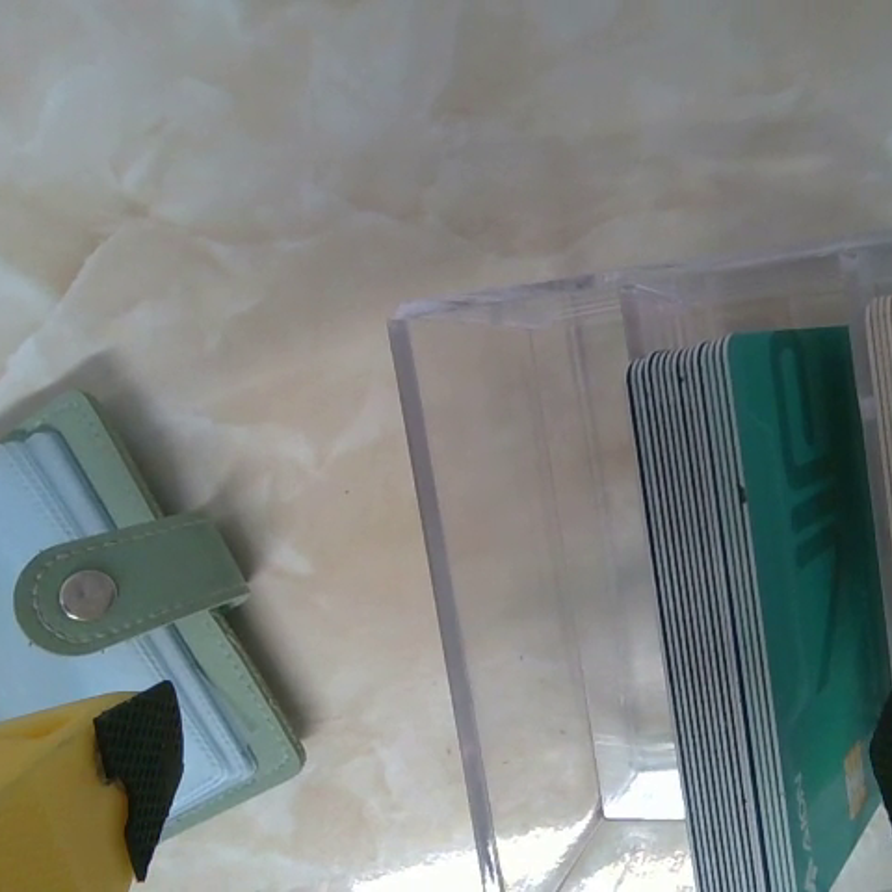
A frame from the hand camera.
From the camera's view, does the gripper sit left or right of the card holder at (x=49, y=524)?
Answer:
right
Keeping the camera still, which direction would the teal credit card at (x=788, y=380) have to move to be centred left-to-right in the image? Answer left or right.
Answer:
left
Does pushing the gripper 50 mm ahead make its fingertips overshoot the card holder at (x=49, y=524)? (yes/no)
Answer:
no
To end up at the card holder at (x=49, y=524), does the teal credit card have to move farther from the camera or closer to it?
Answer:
farther
